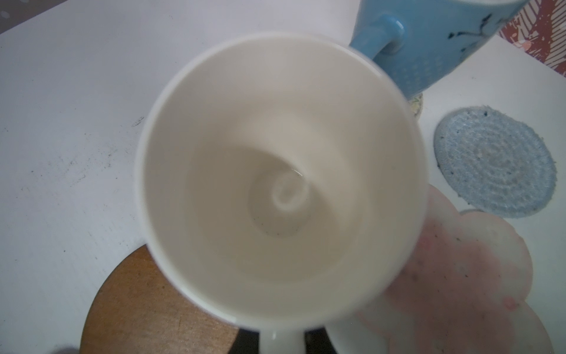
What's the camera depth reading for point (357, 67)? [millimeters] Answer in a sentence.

Point (357, 67) sits 63 mm from the camera.

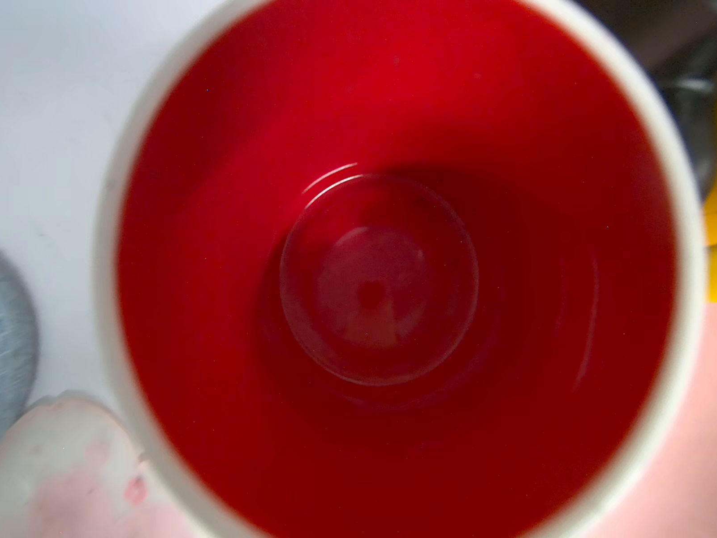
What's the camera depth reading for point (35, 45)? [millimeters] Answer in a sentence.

Point (35, 45) sits 162 mm from the camera.

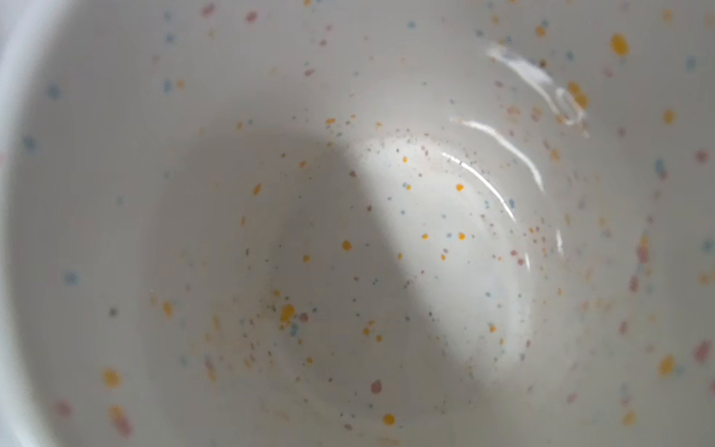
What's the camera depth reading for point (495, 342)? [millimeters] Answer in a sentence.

Point (495, 342) sits 131 mm from the camera.

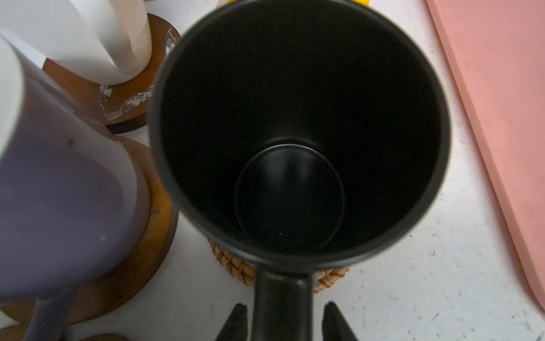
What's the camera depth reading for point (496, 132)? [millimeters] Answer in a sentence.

Point (496, 132) sits 169 mm from the camera.

